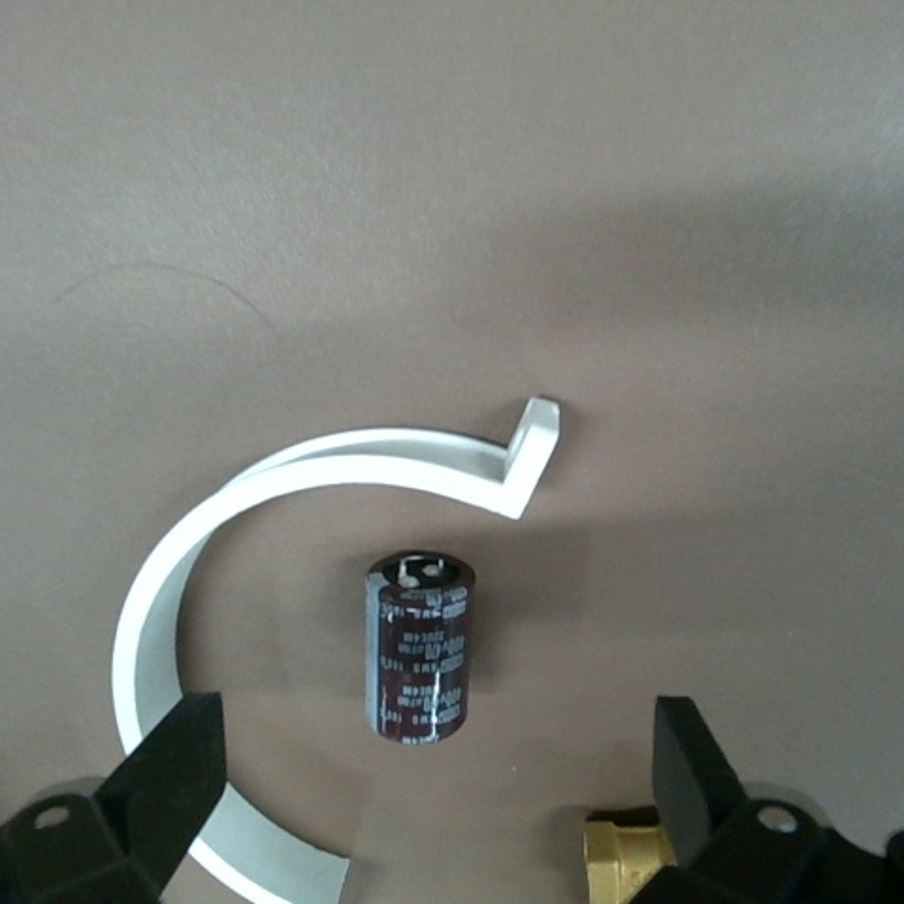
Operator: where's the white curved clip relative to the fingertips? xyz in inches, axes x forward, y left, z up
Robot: (0.7, 0.9, 2.4)
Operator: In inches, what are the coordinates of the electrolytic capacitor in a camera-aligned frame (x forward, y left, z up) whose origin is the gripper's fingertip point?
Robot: (1.1, 0.3, 0.5)
